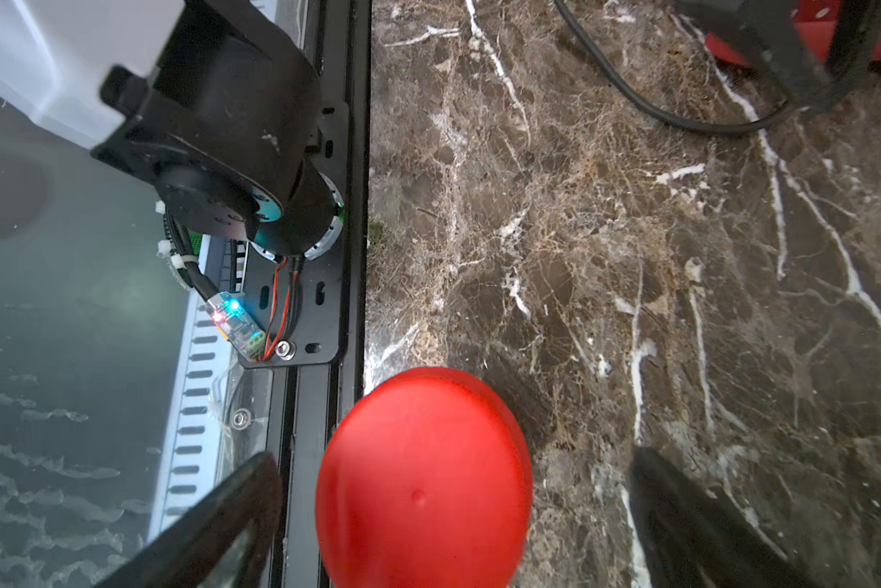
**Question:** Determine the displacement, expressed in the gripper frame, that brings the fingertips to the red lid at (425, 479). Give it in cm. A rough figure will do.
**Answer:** Should be 1 centimetre left, 1 centimetre down and 1 centimetre forward.

